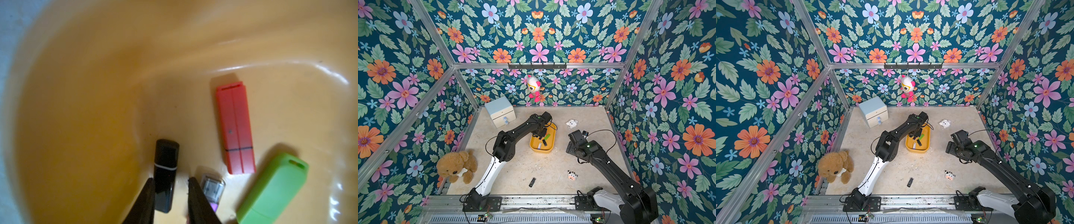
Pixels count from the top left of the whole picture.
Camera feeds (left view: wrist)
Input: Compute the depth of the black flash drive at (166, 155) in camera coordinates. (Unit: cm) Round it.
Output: 9 cm
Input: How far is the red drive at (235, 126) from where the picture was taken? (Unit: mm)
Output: 80 mm
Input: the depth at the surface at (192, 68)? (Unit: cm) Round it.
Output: 8 cm
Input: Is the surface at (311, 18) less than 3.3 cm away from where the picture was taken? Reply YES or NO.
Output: NO
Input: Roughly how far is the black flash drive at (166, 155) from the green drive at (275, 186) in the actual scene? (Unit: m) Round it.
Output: 0.07 m
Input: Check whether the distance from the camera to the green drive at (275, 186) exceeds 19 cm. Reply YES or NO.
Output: NO
